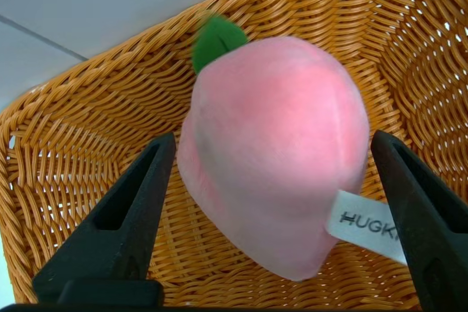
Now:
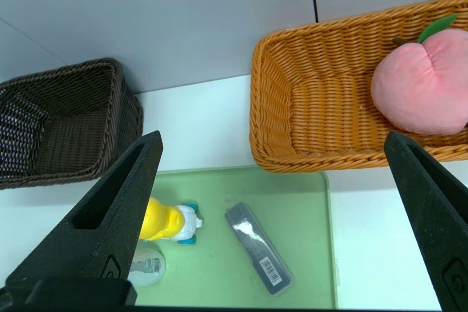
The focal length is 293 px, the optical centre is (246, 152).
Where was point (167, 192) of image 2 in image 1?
out of view
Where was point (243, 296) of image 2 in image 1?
out of view
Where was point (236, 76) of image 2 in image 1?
hidden
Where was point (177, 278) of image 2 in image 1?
out of view
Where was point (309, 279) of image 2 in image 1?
out of view
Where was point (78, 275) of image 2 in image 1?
on the gripper
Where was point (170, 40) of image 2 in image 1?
out of view
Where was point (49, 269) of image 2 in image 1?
on the gripper
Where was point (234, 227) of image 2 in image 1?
out of view
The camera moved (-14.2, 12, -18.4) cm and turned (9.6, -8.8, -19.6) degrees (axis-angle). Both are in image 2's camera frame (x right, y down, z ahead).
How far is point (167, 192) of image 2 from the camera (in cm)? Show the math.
In image 1: out of view, so can't triangulate
Depth by eye ≈ 46.3 cm
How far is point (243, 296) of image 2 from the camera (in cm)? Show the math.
In image 1: out of view, so can't triangulate
Depth by eye ≈ 37.8 cm
